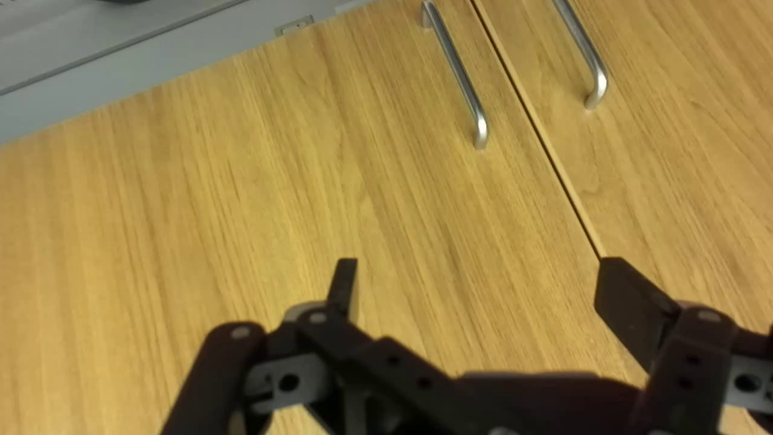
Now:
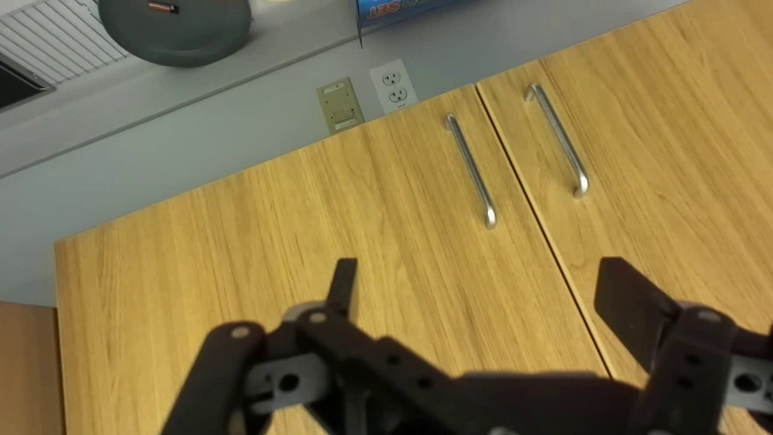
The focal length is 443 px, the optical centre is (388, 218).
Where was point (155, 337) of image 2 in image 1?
[43, 296]
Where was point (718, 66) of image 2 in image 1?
out of view
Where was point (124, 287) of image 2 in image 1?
[3, 234]
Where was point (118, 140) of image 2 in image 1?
[43, 87]
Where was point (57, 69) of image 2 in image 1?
out of view
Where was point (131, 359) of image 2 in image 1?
[10, 325]
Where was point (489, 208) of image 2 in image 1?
[480, 122]
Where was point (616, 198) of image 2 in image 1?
[639, 107]
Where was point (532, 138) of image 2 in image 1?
[532, 36]
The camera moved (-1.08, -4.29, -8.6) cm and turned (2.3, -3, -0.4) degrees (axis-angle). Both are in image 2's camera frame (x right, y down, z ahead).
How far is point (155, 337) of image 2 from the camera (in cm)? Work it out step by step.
Same point in image 1: (43, 296)
Lens distortion: small
Without the rotation = (43, 296) rotated by (-2.3, 3, 0.4) degrees = (76, 309)
Disparity in x = 76 − 155 = -79 px
Pixels from centre = 76 − 388 = -312 px
Depth = (focal length × move right − pixels from centre × move ahead) ÷ disparity = (443 × (-1.08) − (-312) × (-8.6)) ÷ (-79) = (-478.44 − 2683.2) ÷ (-79) = -3161.64 ÷ (-79) = 40.0 cm
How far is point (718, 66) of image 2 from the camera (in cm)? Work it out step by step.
Same point in image 1: out of view, so can't triangulate
Estimated depth ≈ 38.6 cm
